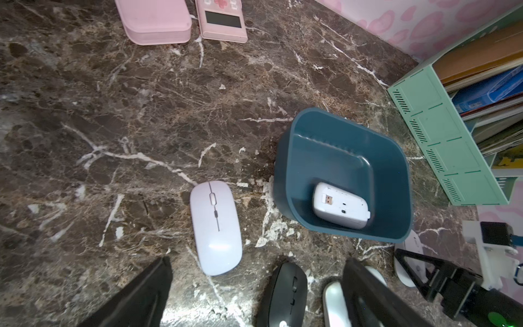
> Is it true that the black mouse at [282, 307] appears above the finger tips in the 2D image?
no
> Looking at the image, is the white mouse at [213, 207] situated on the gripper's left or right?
left
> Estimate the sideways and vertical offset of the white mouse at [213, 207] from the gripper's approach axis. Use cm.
left: 5.4 cm, down: 6.4 cm
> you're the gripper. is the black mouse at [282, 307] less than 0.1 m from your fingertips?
no
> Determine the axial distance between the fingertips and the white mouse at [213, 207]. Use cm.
12.2 cm
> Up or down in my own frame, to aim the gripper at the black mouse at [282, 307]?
down
